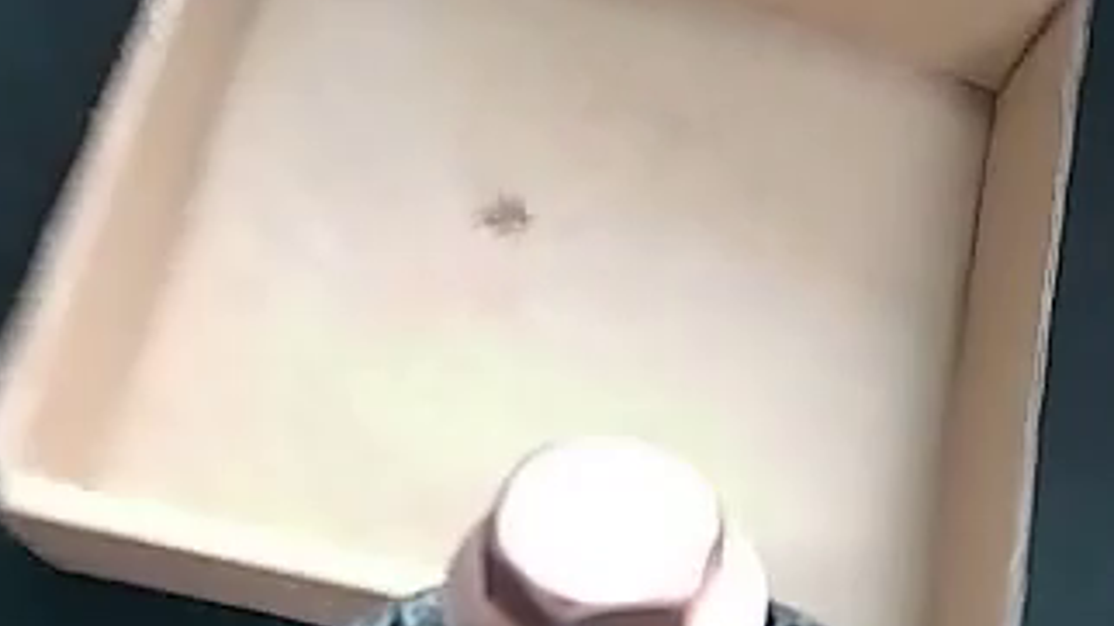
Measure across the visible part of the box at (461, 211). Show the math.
Actual span ~ 16.1 cm
Endpoints: (109, 90), (1038, 409)
Span in pixels = sqrt((1038 - 109)**2 + (409 - 90)**2) = 982 px
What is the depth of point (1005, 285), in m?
0.291
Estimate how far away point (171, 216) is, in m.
0.275
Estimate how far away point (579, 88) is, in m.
0.309
